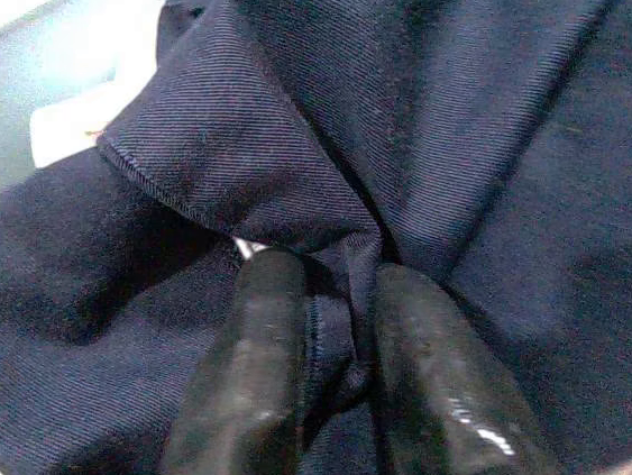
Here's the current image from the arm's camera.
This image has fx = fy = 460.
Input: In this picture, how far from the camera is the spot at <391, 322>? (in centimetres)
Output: 7.4 centimetres
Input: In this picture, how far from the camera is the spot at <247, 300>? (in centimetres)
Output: 7.1 centimetres
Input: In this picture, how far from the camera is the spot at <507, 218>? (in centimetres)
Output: 9.8 centimetres
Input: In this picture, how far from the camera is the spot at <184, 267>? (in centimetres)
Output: 9.8 centimetres
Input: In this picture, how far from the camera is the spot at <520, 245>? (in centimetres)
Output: 9.7 centimetres
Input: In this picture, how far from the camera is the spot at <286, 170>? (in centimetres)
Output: 8.9 centimetres
